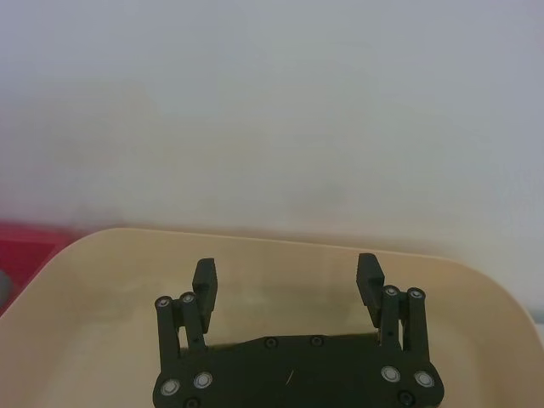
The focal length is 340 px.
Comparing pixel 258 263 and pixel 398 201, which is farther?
pixel 258 263

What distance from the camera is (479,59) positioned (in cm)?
15.6

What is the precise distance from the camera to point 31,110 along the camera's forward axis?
22.8 cm

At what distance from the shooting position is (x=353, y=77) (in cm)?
17.3

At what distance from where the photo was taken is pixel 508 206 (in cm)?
21.3

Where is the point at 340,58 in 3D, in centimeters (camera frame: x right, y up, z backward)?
(3.4, 7.3, -16.7)

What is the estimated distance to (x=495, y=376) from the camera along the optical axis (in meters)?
0.226

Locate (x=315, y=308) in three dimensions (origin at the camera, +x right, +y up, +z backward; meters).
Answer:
(0.036, -0.089, -0.283)

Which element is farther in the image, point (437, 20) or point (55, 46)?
point (55, 46)

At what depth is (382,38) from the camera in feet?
0.515

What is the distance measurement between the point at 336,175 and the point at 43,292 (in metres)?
0.249

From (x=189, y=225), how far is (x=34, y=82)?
146mm

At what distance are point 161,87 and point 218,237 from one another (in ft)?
0.389

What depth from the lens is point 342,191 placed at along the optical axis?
0.231 meters

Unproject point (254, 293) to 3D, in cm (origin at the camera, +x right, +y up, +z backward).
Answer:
(-1.7, -7.9, -29.3)

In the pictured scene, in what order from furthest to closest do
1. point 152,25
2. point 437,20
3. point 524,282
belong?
point 524,282 > point 152,25 > point 437,20

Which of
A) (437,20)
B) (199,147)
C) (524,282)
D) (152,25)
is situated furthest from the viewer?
(524,282)

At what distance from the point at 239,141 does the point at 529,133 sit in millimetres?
164

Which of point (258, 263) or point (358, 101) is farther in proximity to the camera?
point (258, 263)

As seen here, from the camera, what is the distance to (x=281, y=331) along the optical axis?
0.276 meters

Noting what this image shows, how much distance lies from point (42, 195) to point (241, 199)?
0.197 meters

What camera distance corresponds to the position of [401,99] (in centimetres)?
17.7

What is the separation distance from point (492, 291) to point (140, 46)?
26.7 centimetres
